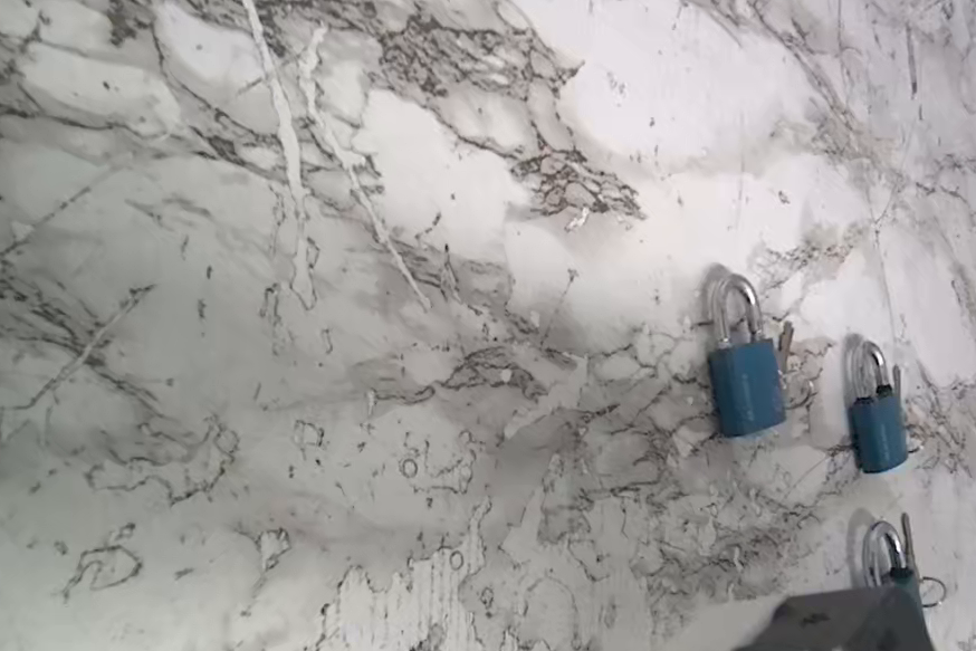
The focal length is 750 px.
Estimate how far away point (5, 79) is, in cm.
16.2
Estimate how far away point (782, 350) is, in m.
0.351
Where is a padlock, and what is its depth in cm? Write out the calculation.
Pixel: (872, 411)
Opposite edges: (867, 340), (881, 471)
Apparent size = √((881 - 867)² + (471 - 340)²) = 132 px
Physical size ≈ 6.6 cm
Distance from the camera = focal length · physical size / apparent size = 750 · 6.6 / 132 = 37.5 cm
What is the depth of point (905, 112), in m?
0.462
